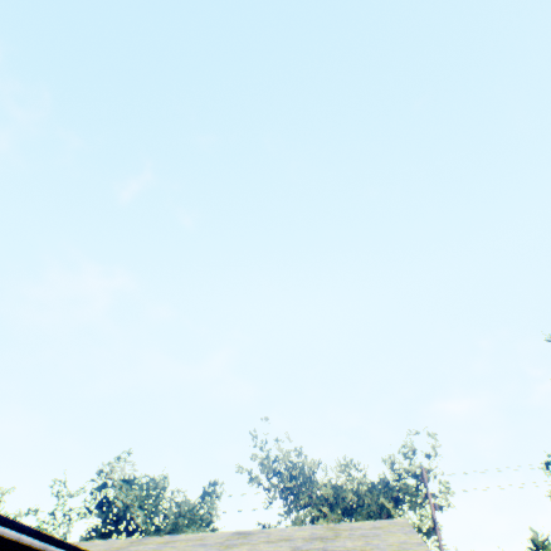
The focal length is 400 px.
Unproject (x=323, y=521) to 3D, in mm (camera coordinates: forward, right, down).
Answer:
(29491, 3876, 19399)

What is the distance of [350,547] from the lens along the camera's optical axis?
780 centimetres

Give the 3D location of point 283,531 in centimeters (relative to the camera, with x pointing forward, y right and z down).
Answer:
(1071, 26, 733)

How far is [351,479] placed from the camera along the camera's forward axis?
42.9 m

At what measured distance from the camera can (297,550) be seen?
26.4 feet

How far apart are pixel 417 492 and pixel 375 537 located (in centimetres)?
2971

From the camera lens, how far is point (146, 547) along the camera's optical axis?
10.2m

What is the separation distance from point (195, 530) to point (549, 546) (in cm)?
5365

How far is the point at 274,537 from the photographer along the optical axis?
387 inches

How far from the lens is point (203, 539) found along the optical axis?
10.7 metres

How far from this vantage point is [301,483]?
1443 inches

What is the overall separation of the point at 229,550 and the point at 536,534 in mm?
64805

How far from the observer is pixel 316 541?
8809 millimetres

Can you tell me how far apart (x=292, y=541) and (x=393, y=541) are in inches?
97.9

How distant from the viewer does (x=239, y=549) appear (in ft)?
28.8

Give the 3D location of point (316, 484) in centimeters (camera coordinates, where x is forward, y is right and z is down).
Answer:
(3475, 383, 1928)
